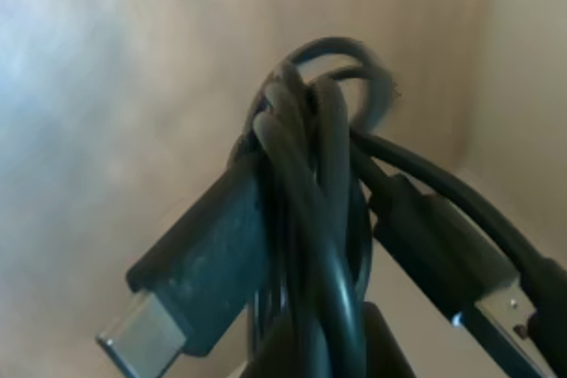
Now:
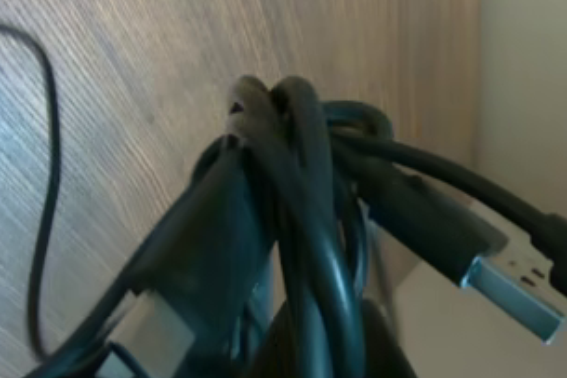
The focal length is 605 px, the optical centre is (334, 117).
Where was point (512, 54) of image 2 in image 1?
[516, 43]
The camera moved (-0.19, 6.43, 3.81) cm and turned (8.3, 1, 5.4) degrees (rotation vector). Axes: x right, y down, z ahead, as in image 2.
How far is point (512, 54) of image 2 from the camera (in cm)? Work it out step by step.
In image 1: (516, 43)
Lens distortion: small
With the camera's turn undone = (516, 43) rotated by (-8.3, -1, -5.4) degrees = (499, 115)
Shift in y = 115 - 54 = 61 px
Pixels from centre = 115 - 117 = -2 px
Depth = (focal length * move down - pixels from centre * move ahead) / shift = (605 * 6.43 - (-2) * 3.81) / 61 = (3890.15 - (-7.62)) / 61 = 3897.77 / 61 = 63.9 cm
